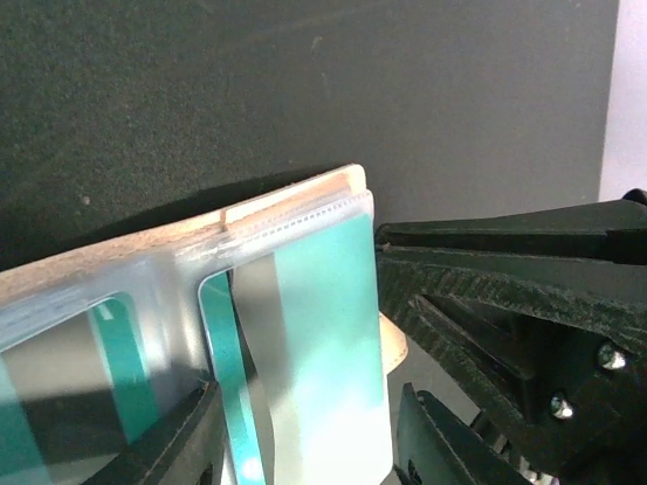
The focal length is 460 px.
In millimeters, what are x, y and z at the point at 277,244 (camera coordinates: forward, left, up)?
(105, 10, -1)

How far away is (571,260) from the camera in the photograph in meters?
0.119

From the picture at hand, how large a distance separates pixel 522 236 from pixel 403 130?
0.054 metres

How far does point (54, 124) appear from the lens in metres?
0.070

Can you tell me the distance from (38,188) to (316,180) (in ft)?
0.213

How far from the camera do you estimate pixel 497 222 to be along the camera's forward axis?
13.8 cm

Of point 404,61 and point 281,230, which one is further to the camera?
point 404,61

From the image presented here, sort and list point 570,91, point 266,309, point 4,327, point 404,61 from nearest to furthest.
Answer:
point 4,327 → point 266,309 → point 404,61 → point 570,91

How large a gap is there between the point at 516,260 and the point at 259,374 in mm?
71

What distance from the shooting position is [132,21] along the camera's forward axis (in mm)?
79

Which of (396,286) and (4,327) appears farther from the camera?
(396,286)

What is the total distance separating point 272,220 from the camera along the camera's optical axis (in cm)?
10.4

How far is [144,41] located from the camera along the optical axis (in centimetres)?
8.1

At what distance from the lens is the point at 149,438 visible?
6.7 cm

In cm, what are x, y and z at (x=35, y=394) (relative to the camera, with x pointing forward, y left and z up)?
(6.7, 4.4, -2.3)

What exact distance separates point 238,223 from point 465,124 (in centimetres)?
14.0

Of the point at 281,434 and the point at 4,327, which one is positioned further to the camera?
the point at 281,434

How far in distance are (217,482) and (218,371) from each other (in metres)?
0.022

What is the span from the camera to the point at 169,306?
0.085 m

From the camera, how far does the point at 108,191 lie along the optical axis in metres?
0.078

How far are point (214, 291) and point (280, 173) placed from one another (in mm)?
35

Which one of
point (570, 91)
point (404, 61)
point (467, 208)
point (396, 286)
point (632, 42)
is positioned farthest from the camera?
point (632, 42)

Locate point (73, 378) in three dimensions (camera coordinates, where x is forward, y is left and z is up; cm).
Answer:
(7.2, 4.0, -2.2)
